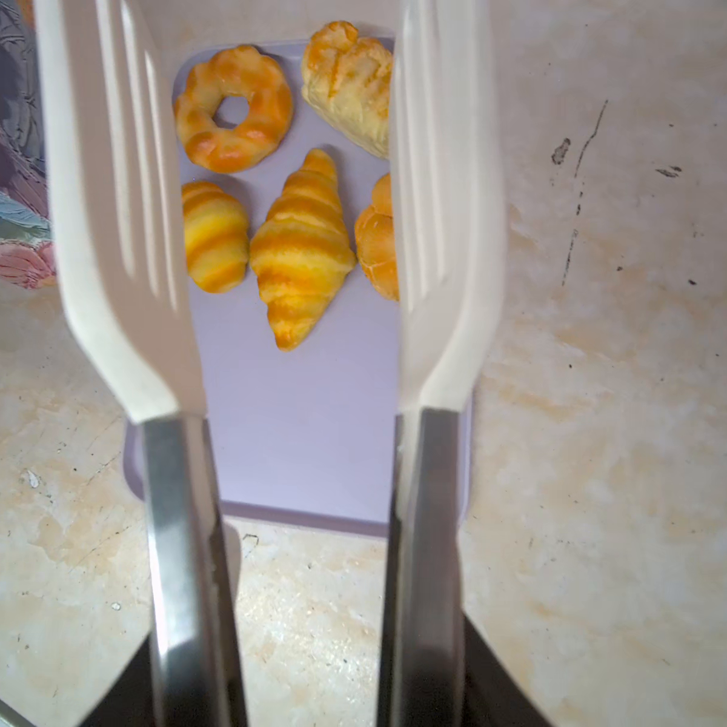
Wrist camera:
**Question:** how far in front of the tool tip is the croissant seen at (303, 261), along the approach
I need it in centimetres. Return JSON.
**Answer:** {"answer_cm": 22.5}

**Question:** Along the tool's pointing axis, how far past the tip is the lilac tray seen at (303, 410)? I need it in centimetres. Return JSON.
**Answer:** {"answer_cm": 20.6}

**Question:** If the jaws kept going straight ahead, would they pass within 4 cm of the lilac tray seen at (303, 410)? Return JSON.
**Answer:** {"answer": false}

